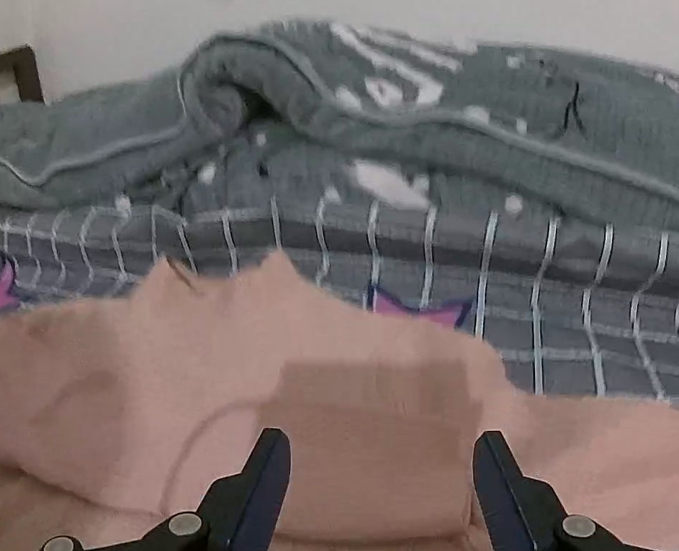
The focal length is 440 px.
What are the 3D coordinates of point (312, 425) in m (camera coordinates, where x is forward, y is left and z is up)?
(0.231, 0.015, -0.081)

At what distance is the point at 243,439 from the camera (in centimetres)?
22.5

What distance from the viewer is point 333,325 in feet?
0.98

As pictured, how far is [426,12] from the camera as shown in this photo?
23.44 inches

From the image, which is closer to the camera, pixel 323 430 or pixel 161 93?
pixel 323 430

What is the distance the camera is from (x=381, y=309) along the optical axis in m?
0.32

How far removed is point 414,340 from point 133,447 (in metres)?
0.19

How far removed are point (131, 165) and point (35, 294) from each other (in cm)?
16.9

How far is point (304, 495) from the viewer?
194 millimetres

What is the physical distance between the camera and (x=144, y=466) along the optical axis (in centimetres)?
20.9

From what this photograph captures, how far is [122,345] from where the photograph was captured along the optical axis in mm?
300

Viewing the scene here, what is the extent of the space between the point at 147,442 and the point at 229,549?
18.6 cm

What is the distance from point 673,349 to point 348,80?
37.0 cm

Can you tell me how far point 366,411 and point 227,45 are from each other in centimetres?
34.2

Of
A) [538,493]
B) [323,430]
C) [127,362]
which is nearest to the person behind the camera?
[538,493]

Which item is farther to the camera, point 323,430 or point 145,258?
point 145,258

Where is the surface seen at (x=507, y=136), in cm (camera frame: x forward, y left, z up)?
(32.0, -12.8, 11.2)

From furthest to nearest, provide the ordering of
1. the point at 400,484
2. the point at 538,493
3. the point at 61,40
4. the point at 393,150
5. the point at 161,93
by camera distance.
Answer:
the point at 61,40
the point at 161,93
the point at 393,150
the point at 400,484
the point at 538,493

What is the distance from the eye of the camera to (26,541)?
16.0 centimetres

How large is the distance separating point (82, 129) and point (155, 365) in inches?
14.34

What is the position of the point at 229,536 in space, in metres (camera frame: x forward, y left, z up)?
(0.070, 0.022, -0.047)

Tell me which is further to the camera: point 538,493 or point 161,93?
point 161,93

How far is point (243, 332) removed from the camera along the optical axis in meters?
0.30
